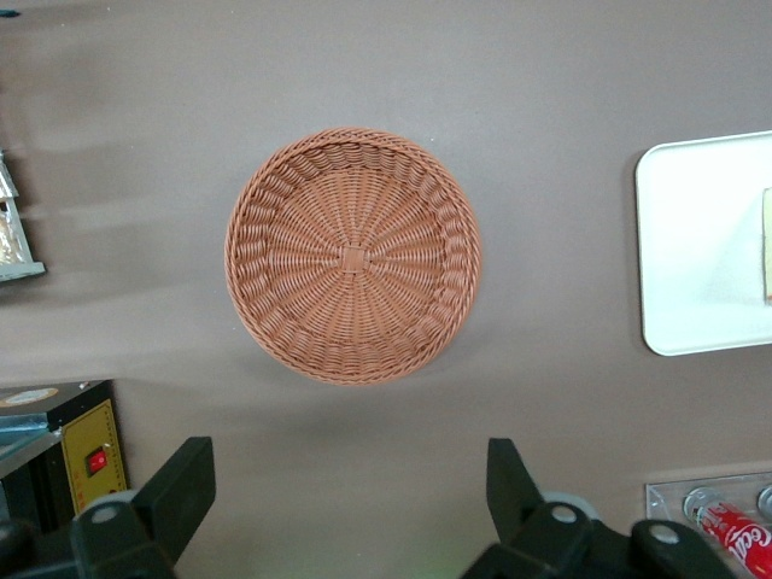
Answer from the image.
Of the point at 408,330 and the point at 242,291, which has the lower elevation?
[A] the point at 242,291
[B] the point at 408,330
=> B
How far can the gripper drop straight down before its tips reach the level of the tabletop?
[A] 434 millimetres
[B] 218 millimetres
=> A
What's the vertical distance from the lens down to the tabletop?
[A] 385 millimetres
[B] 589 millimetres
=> B
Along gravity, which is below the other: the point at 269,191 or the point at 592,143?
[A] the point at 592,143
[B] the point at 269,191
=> A
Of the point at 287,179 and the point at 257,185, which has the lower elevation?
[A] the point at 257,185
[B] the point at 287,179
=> B
